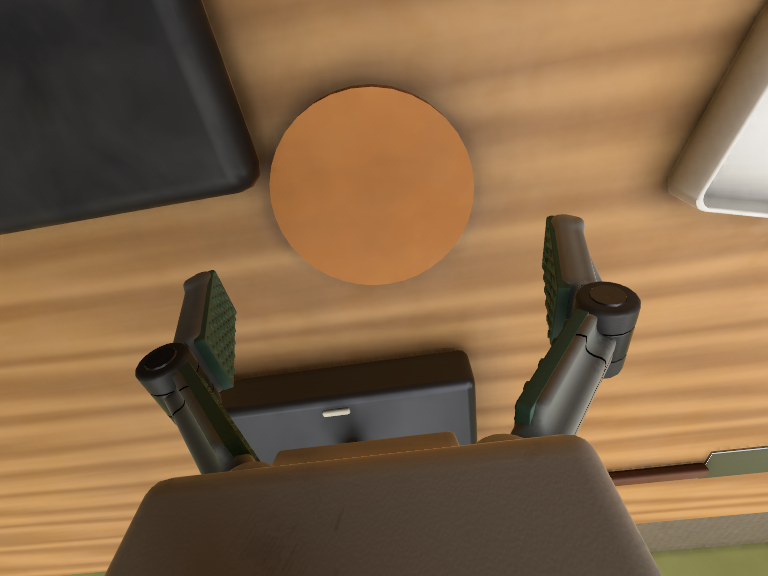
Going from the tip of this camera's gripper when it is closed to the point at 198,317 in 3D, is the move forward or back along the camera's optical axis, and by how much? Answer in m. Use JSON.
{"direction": "back", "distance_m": 0.031}

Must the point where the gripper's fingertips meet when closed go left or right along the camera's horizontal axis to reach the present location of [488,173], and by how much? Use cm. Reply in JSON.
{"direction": "right", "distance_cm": 6.5}

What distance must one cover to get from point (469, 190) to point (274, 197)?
114 mm

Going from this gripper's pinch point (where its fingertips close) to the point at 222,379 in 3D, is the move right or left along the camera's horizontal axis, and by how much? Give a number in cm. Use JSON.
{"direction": "left", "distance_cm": 5.5}

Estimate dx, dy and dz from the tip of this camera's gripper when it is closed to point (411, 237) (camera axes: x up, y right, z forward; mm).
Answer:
(23, 19, 71)

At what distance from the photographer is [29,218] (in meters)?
0.201

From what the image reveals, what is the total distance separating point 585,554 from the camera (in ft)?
0.147

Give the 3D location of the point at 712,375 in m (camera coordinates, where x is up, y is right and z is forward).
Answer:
(-0.079, 0.298, 0.328)

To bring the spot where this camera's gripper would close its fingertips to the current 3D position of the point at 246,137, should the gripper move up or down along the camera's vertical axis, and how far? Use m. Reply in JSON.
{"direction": "up", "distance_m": 0.069}

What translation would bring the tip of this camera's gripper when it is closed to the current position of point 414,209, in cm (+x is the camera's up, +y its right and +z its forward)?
(3.8, 2.0, 6.0)

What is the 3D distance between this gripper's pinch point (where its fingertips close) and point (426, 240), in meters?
0.081

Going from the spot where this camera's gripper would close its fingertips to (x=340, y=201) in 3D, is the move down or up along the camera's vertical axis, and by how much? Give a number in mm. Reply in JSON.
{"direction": "up", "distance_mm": 42}

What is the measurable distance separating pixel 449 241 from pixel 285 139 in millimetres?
113

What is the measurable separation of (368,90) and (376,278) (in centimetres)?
11.3

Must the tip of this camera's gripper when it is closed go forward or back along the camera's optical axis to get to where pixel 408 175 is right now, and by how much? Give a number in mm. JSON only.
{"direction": "forward", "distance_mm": 48}

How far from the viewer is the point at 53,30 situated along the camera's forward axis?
152 millimetres

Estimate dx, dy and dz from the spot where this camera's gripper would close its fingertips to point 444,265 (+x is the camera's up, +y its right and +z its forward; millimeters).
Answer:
(7, 45, 98)

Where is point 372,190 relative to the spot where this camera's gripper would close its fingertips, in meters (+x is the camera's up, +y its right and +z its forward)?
(0.048, -0.005, 0.053)

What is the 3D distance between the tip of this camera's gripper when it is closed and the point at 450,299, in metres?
0.128

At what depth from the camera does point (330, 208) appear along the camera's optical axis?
0.712ft
